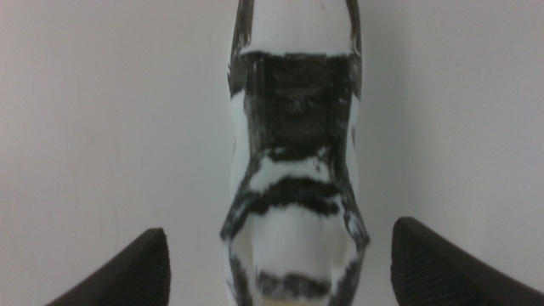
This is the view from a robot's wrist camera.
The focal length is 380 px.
Compute the norm of the vector from point <151, 103> to the shoe at <295, 144>. Roughly is fine.

The distance is about 9 centimetres.

Compute the norm of the vector from point <413, 134> to point <463, 291>. Roughly is fine.

The distance is about 11 centimetres.

Compute the norm of the vector from point <31, 130> to point <436, 269>. Roughly is fine.

The distance is about 18 centimetres.

Compute the norm of the vector from point <100, 247> to point <536, 54>. Roughly is fine.

The distance is about 23 centimetres.

